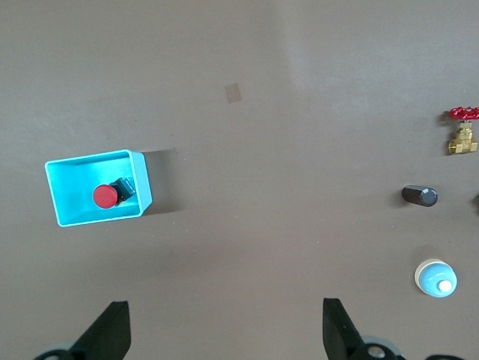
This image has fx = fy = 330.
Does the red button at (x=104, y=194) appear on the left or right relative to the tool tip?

left

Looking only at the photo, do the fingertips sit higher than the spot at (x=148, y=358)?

yes

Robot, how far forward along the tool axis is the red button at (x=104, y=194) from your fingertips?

approx. 13.7 in

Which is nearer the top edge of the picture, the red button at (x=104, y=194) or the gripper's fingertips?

the red button at (x=104, y=194)

